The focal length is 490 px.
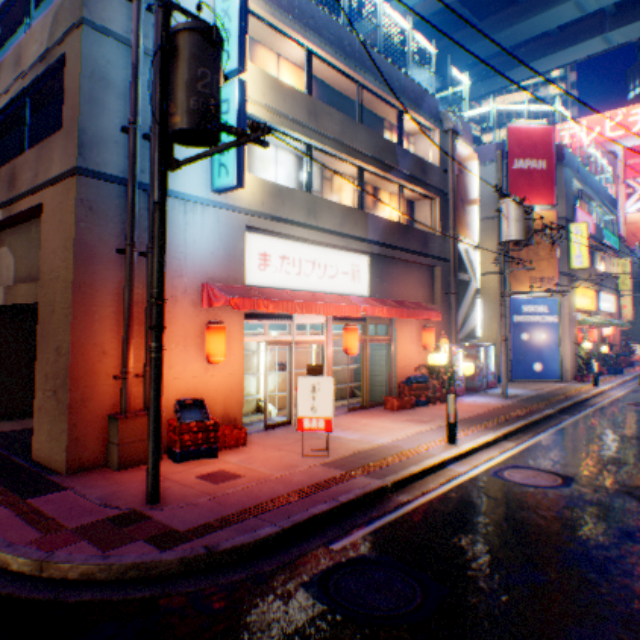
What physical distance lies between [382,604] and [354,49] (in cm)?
1643

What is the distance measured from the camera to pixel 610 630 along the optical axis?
5159mm

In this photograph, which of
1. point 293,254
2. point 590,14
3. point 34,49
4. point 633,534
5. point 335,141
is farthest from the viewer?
point 590,14

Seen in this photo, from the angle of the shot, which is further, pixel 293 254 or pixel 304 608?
pixel 293 254

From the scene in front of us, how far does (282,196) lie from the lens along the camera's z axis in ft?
44.1

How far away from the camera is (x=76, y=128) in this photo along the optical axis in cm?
901

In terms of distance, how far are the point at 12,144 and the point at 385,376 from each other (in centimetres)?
1422

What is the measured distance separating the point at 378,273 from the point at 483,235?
458 inches

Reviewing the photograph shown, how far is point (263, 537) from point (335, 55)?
1460 centimetres

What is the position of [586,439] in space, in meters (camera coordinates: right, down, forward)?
(7.17, 3.18, 13.87)

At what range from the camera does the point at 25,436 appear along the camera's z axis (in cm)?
1177

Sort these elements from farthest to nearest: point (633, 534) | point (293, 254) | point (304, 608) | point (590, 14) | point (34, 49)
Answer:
1. point (590, 14)
2. point (293, 254)
3. point (34, 49)
4. point (633, 534)
5. point (304, 608)

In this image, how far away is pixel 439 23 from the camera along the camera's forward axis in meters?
34.6

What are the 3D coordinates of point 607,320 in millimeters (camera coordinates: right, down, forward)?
(19182, -55, 34014)

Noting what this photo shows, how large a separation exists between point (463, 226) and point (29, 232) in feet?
58.4

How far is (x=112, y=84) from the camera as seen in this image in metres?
9.46

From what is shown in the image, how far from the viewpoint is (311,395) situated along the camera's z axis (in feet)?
35.4

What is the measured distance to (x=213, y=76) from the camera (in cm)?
693

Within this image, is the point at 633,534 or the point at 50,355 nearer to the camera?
the point at 633,534

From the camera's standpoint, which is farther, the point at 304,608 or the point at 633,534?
the point at 633,534

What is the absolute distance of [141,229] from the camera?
32.8 ft

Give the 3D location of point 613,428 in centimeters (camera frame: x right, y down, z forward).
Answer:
(878, 321, 1544)

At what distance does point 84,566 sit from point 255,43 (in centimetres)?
1400
